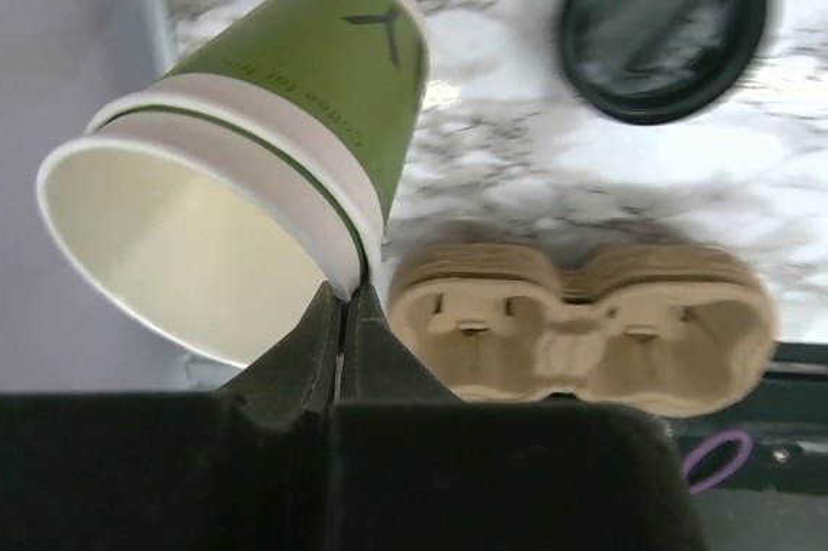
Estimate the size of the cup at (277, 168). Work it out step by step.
Actual span ~ 12.6 cm
Endpoints: (98, 288), (427, 69)
Span in the image = sqrt((427 - 98)**2 + (288 - 69)**2) = 395 px
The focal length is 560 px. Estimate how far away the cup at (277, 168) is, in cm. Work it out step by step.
Distance = focal length * actual span / span in the image = 560 * 12.6 / 395 = 17.9 cm
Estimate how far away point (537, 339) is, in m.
0.328
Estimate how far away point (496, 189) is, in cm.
35.5
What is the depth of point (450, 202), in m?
0.363
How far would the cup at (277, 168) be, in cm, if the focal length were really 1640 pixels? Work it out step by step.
Distance = focal length * actual span / span in the image = 1640 * 12.6 / 395 = 52.3 cm
